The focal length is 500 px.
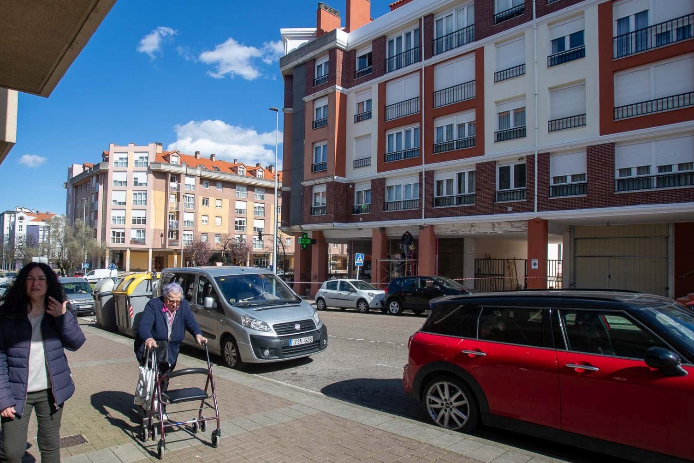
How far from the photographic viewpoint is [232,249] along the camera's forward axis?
6317 centimetres

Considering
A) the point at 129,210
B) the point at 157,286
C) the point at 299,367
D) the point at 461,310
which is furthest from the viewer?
the point at 129,210

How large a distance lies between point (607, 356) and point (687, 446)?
2.74ft

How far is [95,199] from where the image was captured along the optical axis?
223ft

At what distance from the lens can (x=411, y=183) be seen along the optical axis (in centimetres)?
2850

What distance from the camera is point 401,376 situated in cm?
828

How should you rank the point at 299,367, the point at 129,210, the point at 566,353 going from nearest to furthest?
the point at 566,353 → the point at 299,367 → the point at 129,210

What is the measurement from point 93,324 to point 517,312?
14.0m

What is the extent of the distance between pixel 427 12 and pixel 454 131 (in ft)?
22.5

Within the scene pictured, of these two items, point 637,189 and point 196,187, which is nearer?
point 637,189

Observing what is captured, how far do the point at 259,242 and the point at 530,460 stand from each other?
220ft

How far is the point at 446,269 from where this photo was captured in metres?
30.4

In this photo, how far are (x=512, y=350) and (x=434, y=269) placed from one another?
72.3 feet

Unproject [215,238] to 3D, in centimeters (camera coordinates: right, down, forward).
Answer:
(-1799, 96, 6695)

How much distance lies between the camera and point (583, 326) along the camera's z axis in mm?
4682

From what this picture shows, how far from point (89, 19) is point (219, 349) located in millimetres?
6125

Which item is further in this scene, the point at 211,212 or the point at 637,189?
the point at 211,212

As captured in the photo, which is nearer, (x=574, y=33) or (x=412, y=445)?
(x=412, y=445)

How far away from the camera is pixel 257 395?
649 centimetres

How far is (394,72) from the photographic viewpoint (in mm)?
29229

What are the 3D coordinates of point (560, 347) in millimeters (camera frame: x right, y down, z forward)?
(1976, 1082, 4697)

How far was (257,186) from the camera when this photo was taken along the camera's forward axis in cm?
7174

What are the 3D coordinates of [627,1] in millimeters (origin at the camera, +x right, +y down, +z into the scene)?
(11314, -9287, 21004)
